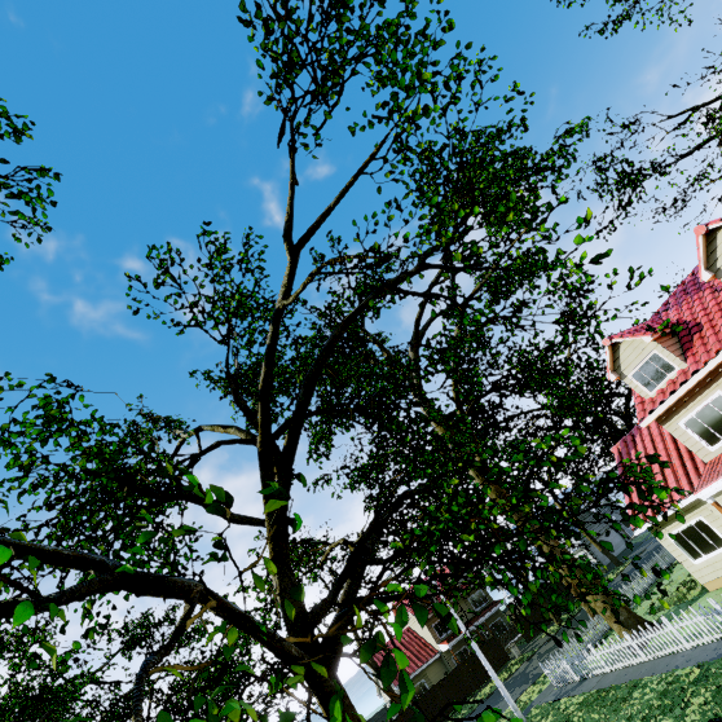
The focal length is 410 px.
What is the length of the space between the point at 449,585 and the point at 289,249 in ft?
15.9

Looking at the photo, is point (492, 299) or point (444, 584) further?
point (492, 299)

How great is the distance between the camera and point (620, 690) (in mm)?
14852

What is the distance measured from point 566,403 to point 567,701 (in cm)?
1470

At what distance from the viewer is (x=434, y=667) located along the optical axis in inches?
1509

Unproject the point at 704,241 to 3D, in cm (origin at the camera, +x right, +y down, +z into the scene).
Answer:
(1140, -395, 1390)

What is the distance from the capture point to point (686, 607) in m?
17.5

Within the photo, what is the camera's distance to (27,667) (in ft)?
15.7

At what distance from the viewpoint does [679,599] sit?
61.7 feet

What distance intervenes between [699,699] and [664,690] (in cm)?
211

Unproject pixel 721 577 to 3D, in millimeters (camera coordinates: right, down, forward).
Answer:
(14704, 8876, 16730)

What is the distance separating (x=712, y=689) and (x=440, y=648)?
33.3 meters

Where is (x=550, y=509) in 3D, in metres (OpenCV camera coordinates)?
(1.57, 1.24, 3.41)

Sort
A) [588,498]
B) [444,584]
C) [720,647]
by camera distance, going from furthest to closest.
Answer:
[720,647], [588,498], [444,584]

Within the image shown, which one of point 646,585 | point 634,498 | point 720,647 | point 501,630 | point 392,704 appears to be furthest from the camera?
point 501,630

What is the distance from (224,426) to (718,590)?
20819 mm

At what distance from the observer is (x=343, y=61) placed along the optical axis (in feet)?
18.8

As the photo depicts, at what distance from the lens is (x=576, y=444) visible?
3.41m

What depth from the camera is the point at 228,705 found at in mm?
1660

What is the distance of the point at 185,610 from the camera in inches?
138

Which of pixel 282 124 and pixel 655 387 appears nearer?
pixel 282 124

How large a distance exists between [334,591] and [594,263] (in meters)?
5.11

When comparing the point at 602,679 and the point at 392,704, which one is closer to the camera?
the point at 392,704
